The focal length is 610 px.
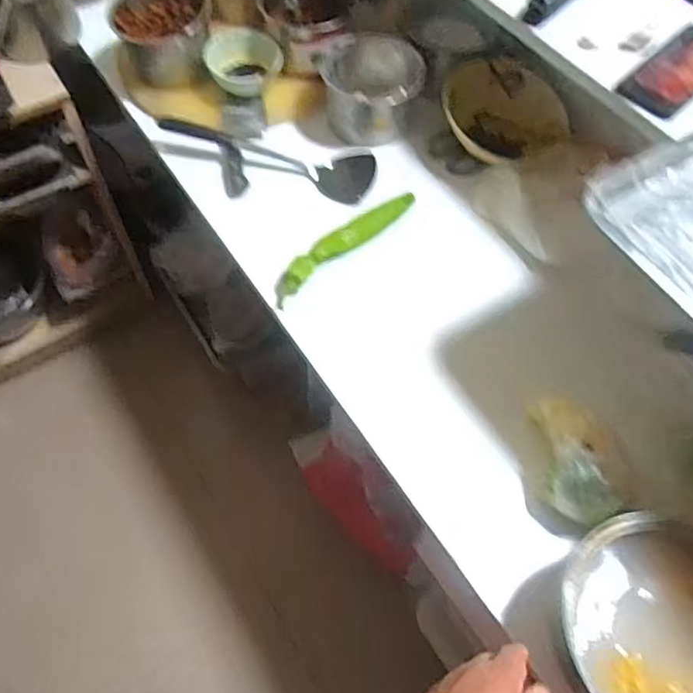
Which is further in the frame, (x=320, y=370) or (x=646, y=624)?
(x=320, y=370)

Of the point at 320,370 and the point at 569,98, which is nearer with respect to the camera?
the point at 320,370

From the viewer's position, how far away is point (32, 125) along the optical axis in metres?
0.940

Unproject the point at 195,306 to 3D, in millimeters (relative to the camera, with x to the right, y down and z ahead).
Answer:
(-317, -85, 1252)

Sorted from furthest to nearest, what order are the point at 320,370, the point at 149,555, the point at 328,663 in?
the point at 149,555 → the point at 328,663 → the point at 320,370

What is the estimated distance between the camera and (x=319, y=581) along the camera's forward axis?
1.263 meters

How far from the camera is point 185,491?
55.71 inches

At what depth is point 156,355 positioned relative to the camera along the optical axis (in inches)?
58.45

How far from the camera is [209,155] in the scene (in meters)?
0.901

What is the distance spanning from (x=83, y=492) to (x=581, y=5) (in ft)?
4.410

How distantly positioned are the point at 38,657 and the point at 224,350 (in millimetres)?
706

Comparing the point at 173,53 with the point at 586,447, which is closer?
the point at 586,447

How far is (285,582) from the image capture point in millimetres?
1286

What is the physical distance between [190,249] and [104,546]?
0.698m

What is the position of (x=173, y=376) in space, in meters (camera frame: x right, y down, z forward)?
(-0.427, 0.072, 1.479)

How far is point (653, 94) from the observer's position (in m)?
0.648

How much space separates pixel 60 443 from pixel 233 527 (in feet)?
1.504

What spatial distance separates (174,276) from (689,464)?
934 millimetres

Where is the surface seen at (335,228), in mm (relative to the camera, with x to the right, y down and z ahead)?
(-16, -165, 837)

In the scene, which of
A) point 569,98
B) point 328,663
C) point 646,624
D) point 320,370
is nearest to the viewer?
point 646,624

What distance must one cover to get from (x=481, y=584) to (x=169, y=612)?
86.2 cm

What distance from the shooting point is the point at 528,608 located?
0.630m

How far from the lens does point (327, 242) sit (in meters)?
0.819
